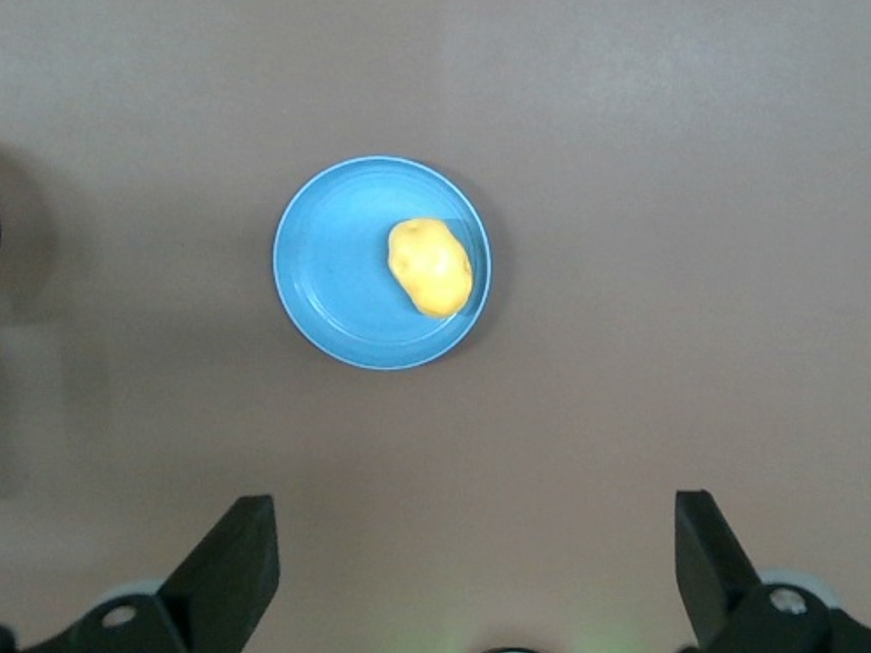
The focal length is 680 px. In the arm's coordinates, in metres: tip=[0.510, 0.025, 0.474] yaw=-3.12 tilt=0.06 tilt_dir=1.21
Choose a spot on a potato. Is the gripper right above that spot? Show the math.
Potato: pixel (431, 265)
Spot straight below the gripper: (515, 236)
Error right in the picture: about -0.072 m
Error up in the picture: about -0.017 m
Picture right, in the arm's axes = (cos(yaw), sin(yaw)) = (cos(-3.12), sin(-3.12)) = (-1.000, -0.022)
Picture up, in the arm's axes = (-sin(yaw), cos(yaw)) = (0.022, -1.000)
Move = error right * picture right + error up * picture up = -0.072 * (-1.000, -0.022) + (-0.017) * (0.022, -1.000) = (0.072, 0.019) m
Goal = tip + move = (0.510, 0.025) + (0.072, 0.019) = (0.582, 0.044) m
Length of the move = sqrt(0.072^2 + 0.019^2) = 0.074 m
Lined up (within 0.02 m)? 0.074 >= 0.02, so no
